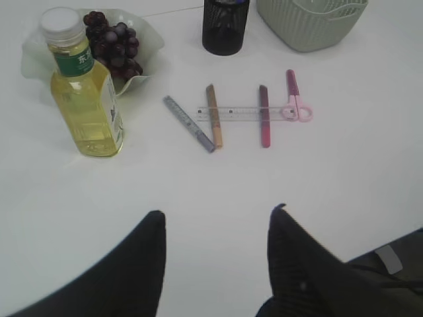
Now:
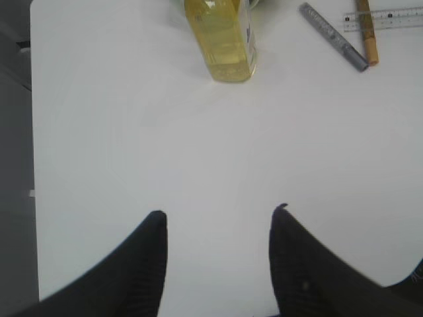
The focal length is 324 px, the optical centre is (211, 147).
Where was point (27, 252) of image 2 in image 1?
out of view
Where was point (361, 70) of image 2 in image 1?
[209, 152]
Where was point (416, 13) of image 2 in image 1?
[249, 111]
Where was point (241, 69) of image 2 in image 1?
[108, 145]
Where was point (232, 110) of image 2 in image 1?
[97, 183]
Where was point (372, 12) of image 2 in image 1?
[218, 107]
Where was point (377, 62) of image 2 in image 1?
[221, 146]
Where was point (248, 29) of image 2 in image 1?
[112, 110]
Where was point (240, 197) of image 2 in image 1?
hidden
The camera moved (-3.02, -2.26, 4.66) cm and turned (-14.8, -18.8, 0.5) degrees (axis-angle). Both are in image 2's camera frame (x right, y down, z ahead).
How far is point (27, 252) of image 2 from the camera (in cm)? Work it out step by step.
Same point in image 1: out of view, so can't triangulate
Estimated depth ≈ 100.5 cm
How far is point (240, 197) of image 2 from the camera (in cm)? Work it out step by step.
Same point in image 1: hidden, so can't triangulate
Estimated depth ≈ 38.8 cm
